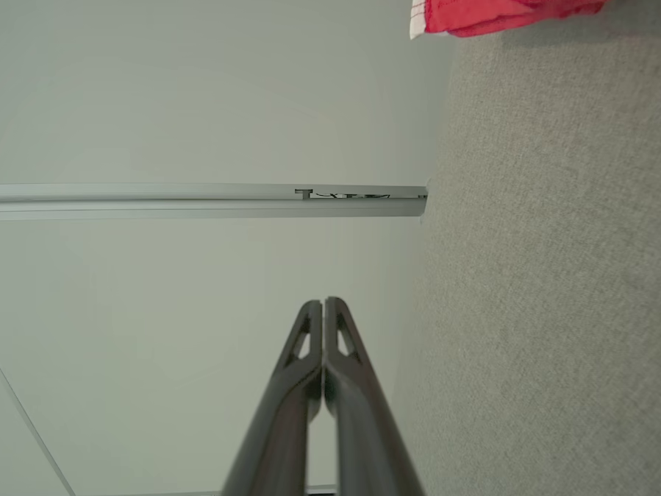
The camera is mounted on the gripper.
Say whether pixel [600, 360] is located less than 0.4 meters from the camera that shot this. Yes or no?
Yes
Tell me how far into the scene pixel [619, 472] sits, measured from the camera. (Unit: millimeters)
Roughly 140 millimeters from the viewpoint.
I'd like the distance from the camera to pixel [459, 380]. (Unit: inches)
Roughly 11.9 inches.
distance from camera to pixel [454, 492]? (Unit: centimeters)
Its depth is about 29.9 centimeters.
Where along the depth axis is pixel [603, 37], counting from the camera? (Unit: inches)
Estimated at 6.6 inches.
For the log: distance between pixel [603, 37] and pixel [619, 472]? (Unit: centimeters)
Approximately 18.7 centimeters.
